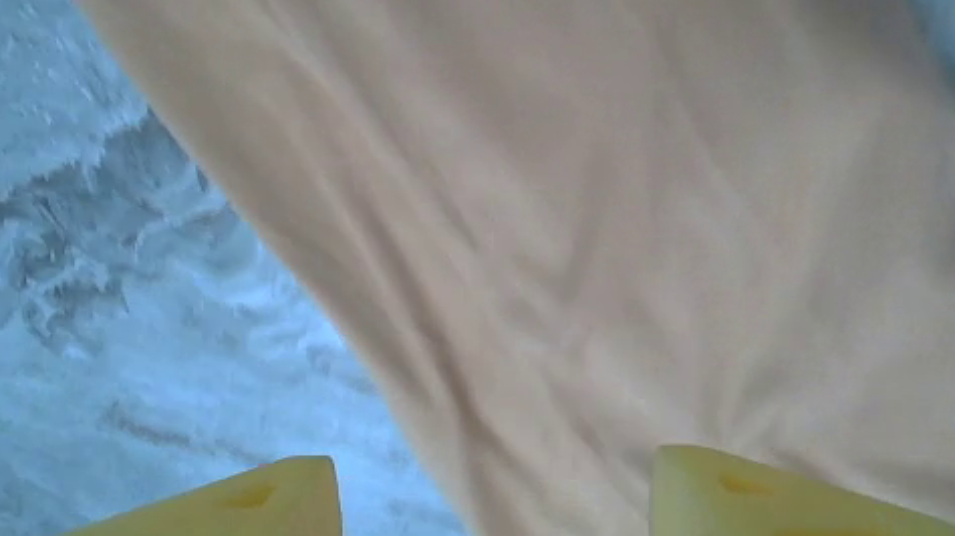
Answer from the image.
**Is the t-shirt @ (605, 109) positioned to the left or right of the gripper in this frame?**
right

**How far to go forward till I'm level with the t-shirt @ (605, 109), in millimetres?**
103

